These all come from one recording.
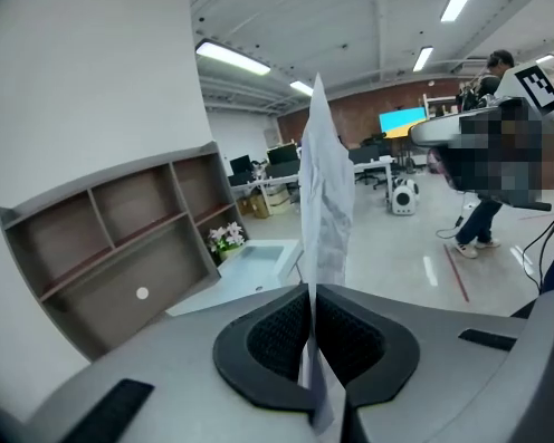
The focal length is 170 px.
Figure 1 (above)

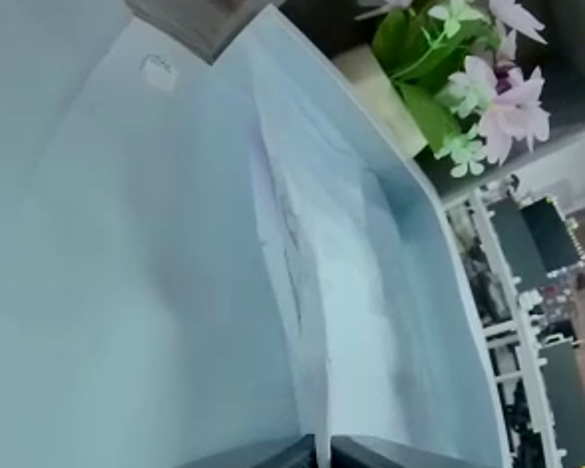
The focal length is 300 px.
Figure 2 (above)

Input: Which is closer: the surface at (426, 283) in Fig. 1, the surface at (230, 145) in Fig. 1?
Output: the surface at (426, 283) in Fig. 1
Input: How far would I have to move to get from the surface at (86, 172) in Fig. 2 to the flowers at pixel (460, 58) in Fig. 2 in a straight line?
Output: 242 mm
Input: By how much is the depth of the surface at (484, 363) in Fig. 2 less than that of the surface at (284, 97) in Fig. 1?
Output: 3922 mm
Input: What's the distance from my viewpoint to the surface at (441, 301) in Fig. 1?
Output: 811 mm
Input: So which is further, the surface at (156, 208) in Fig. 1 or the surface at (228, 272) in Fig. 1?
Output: the surface at (228, 272) in Fig. 1
